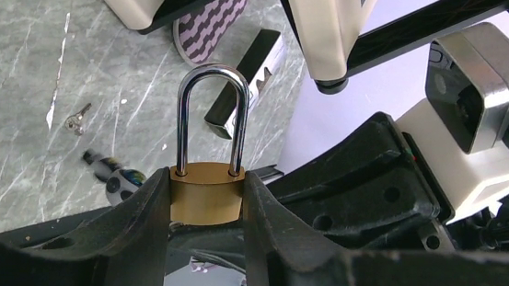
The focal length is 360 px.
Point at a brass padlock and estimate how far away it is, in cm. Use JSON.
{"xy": [205, 188], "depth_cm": 14.3}
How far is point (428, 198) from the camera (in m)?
0.154
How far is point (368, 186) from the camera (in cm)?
16.5
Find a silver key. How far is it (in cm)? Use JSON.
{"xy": [73, 123], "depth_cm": 36.3}
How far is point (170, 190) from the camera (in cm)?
14.1
